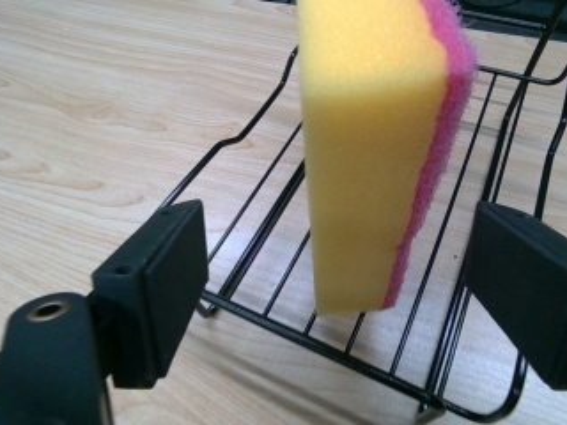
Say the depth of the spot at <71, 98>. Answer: 31.3 cm
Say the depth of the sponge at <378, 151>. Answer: 7.4 cm
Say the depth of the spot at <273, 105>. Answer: 27.9 cm
